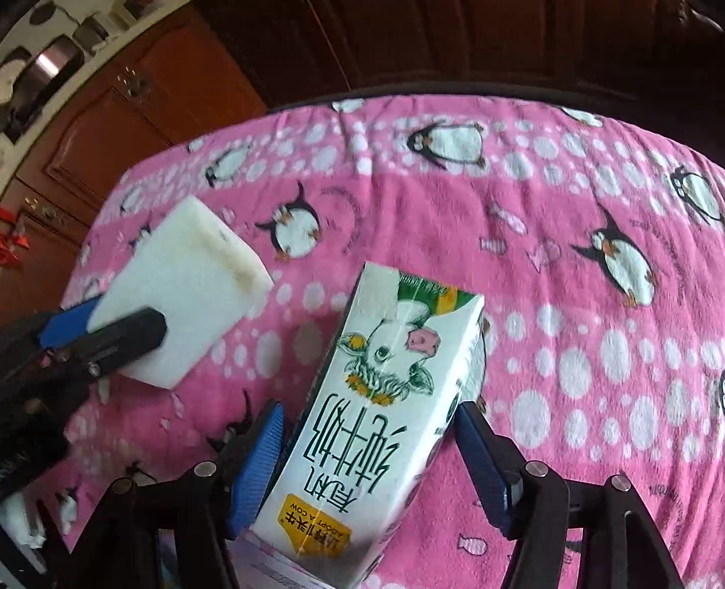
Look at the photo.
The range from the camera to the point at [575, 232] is 13.1 centimetres.
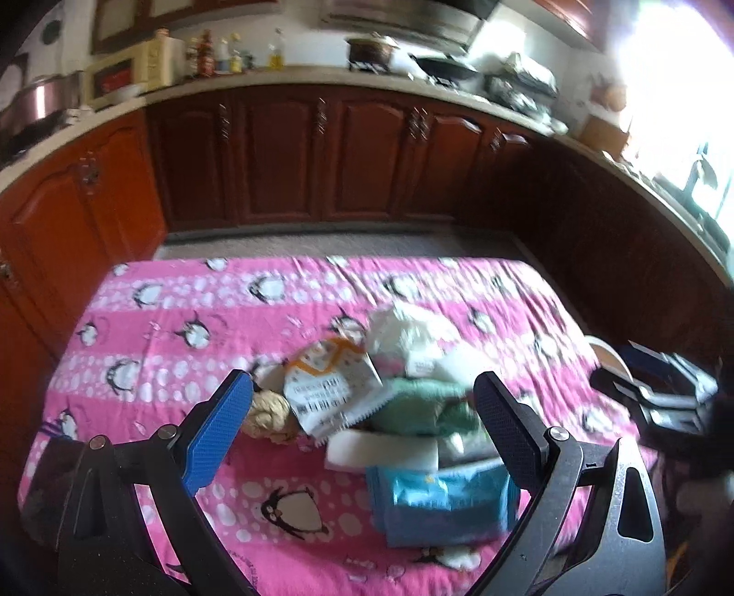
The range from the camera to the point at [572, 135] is 135.8 centimetres.
